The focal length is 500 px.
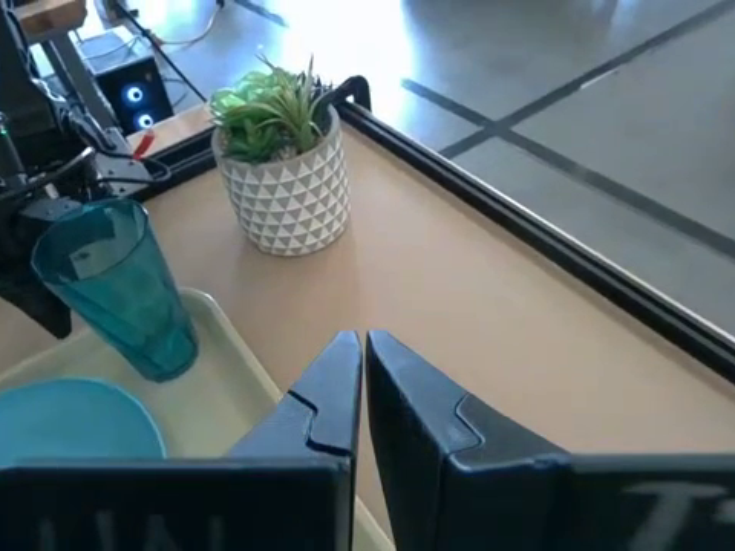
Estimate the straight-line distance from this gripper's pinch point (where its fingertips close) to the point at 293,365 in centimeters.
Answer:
37.9

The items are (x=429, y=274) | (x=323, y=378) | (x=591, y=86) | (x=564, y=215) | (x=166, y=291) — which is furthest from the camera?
(x=591, y=86)

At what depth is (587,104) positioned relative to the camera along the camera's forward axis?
246.8cm

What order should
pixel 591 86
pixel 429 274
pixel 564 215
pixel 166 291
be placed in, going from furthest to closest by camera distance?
pixel 591 86
pixel 564 215
pixel 429 274
pixel 166 291

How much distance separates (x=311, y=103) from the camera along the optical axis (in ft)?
1.619

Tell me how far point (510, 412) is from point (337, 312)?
19.1 cm

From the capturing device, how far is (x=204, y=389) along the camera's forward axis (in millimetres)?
452

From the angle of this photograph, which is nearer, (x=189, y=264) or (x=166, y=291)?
(x=166, y=291)

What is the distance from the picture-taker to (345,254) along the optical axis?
1.888 ft

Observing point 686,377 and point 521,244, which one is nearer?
point 686,377

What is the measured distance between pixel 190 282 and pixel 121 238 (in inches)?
7.47

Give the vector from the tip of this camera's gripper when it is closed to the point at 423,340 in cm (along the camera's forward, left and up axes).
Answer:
(37.0, -5.1, -4.2)

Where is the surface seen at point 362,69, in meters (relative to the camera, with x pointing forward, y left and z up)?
(3.006, 0.036, 1.233)

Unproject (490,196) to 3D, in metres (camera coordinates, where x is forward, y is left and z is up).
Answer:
(0.602, -0.143, 0.092)

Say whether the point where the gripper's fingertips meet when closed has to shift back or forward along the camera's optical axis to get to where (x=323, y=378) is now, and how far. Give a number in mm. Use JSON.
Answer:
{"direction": "back", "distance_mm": 29}

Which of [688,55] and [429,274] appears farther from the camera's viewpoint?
[688,55]

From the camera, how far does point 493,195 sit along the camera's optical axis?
599 millimetres

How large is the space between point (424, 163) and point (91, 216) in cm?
42.5

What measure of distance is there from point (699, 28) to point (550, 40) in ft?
2.438

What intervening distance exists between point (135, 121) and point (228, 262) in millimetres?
1856

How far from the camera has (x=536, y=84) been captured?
8.678 ft

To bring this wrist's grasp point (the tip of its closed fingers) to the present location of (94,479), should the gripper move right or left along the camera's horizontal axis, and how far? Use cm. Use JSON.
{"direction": "left", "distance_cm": 2.0}

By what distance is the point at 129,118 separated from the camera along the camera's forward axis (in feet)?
6.811

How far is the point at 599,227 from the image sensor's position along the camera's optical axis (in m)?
1.901

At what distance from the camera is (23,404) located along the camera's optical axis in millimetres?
432

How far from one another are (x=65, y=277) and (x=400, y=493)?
356 mm

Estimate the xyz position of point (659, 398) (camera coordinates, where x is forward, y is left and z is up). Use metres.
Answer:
(0.420, -0.233, -0.099)
